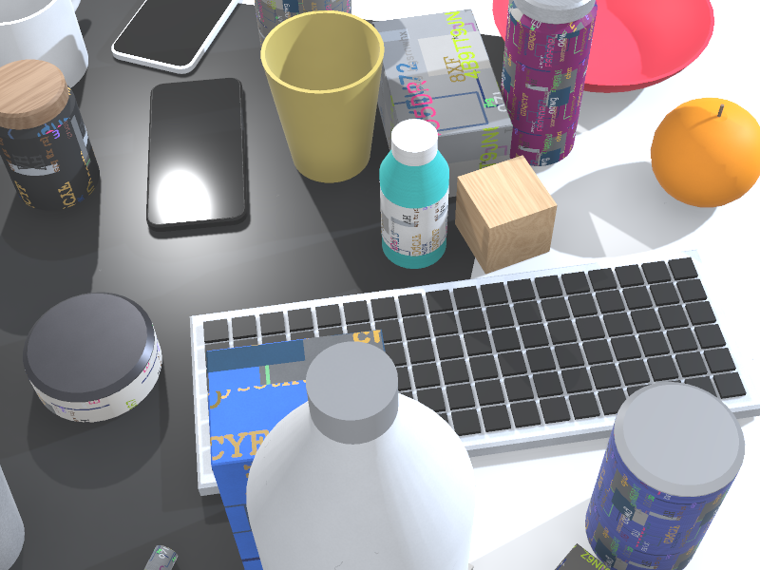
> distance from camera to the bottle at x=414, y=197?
About 70.3 cm
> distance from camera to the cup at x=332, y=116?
About 74.7 cm
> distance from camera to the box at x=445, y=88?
About 77.7 cm
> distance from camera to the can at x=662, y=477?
About 53.1 cm
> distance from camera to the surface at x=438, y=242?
About 75.2 cm
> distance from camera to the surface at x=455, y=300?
About 72.8 cm
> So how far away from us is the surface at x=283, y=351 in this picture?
About 52.4 cm
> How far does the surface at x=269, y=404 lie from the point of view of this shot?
About 50.6 cm
